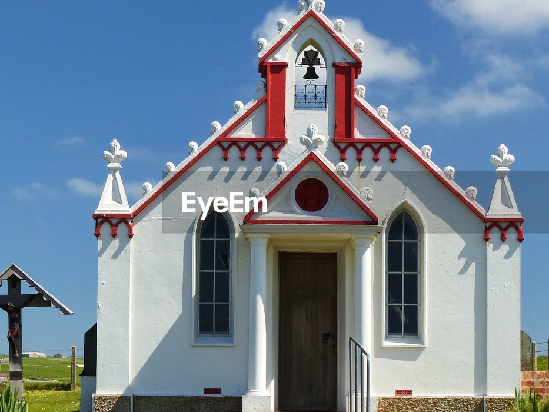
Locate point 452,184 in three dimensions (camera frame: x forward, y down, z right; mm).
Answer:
(16497, -391, 3237)

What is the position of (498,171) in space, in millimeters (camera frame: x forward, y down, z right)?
(16543, -629, 4095)

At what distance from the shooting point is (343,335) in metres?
16.4

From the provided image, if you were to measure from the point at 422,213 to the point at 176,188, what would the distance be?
4.51m

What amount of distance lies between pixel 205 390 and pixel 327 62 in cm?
644

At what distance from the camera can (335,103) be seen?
55.4 ft

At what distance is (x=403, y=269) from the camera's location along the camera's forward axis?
1654 cm

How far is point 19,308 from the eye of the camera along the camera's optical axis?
15.9m

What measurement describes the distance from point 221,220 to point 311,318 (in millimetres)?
2454

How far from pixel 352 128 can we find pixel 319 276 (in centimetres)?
281

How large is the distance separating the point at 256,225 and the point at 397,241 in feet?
9.32

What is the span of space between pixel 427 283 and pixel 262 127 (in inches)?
164

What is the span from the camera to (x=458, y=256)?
16472 mm

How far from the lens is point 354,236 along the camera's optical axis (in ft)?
51.1

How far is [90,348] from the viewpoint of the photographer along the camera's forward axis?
58.6 feet

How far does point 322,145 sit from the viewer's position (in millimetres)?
16651

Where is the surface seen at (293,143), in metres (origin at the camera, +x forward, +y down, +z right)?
(16.79, -1.16, 0.36)

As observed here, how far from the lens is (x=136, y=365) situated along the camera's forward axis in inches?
642
